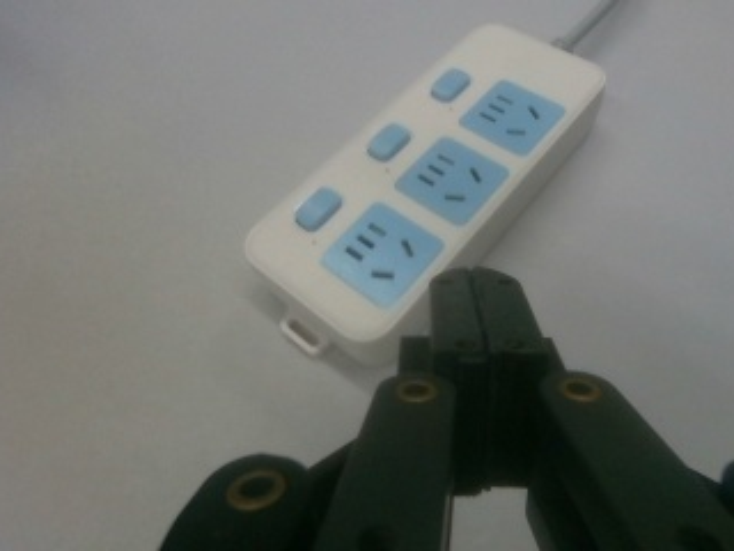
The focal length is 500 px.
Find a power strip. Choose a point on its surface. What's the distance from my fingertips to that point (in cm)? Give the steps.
Where the fingertips would meet: at (465, 304), depth ≈ 11.2 cm
Power strip: at (397, 214), depth ≈ 19.0 cm
Forward = object depth - fingertip depth = 19.0 - 11.2 = 7.8 cm
Right of the fingertips ≈ -1.9 cm
Down from the fingertips ≈ -3.0 cm
Distance = √(forward² + right² + down²) = √(7.8² + (-1.9)² + (-3.0)²) = 8.6 cm
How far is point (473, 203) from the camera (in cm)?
19.1
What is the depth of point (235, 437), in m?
0.18
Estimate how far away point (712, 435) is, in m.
0.18
